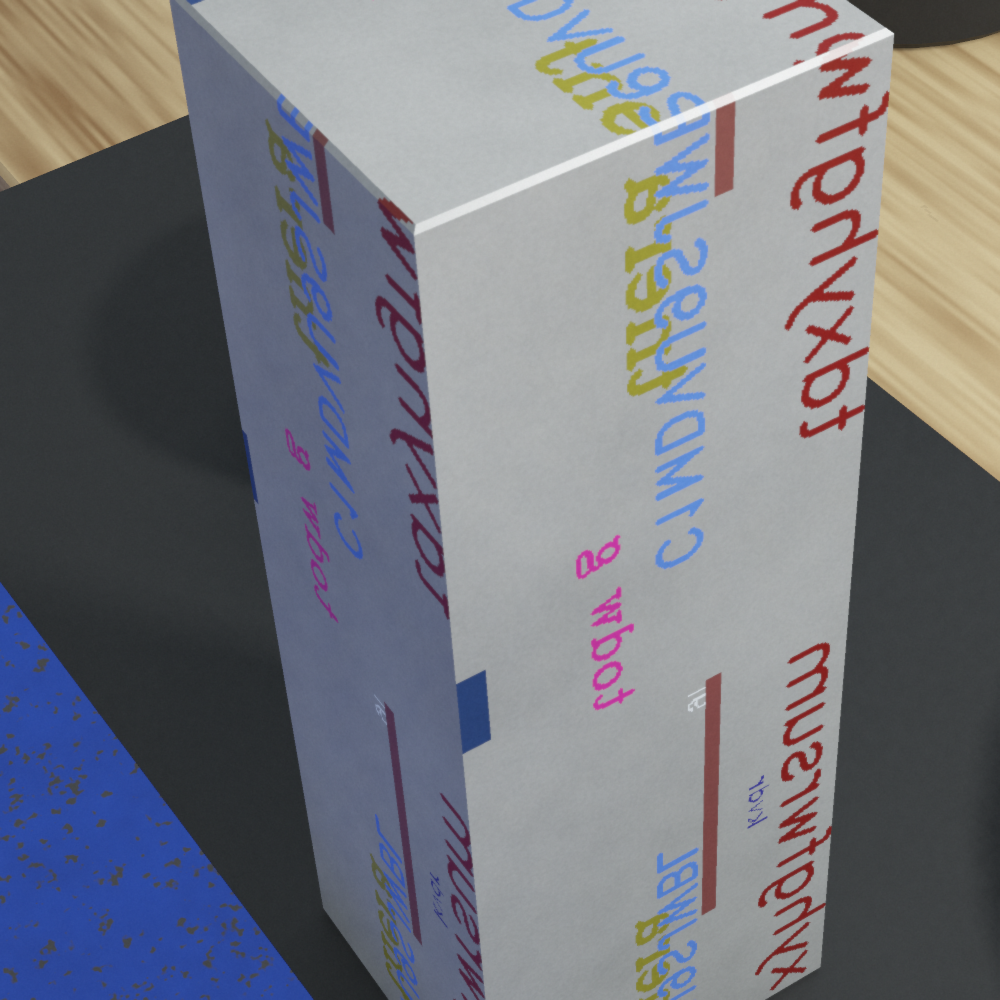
(1) Point (854, 696) is how far from point (485, 829) in centimetres? Tell me briefly.
Solution: Roughly 16.2 centimetres.
(2) Guess how far point (486, 805) is from the lens. Measure in centimetres. Tell me briefly.
Solution: 36.3 centimetres.
(3) Is point (529, 799) farther from the camera than point (344, 142), or is it the other way around? Answer in a sentence.
Solution: Point (529, 799) sits farther back.
(4) In terms of distance to the camera, which is greater: point (854, 696) or point (549, 636)? Tell me briefly.
Solution: Probably point (854, 696).
(5) Next: point (73, 535) or point (485, 829), which is closer to the camera? Answer in a sentence.
Solution: It's point (485, 829).
(6) If I drew a straight line from point (486, 805) to point (529, 799), how long would it be in centimetres? Tell me briefly.
Solution: Around 0.9 centimetres.
(7) Next, the distance between point (344, 142) and point (73, 535). Measure in centimetres. Answer in a sentence.
Solution: I'd say 27.6 centimetres.
